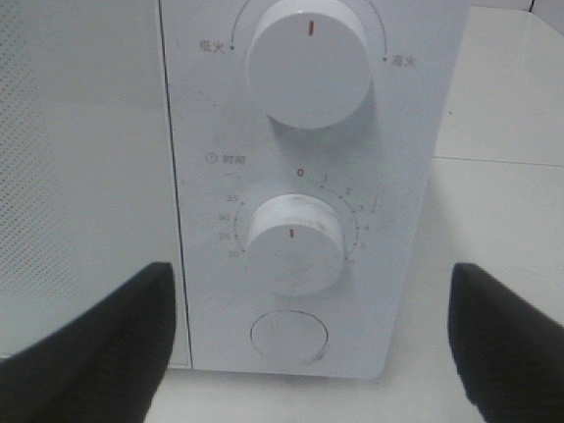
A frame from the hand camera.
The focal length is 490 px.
Would the round door button @ (x=286, y=338) need a longer hook than the power knob @ (x=309, y=61) to pull it in to the camera?
Yes
Using a camera frame where z increases straight out from the lens, is the z value of the power knob @ (x=309, y=61) smaller than that of the round door button @ (x=286, y=338)?
Yes
With y measured upward from the image's bottom edge, is the y of the round door button @ (x=286, y=338) greater than the y of the power knob @ (x=309, y=61)?
No
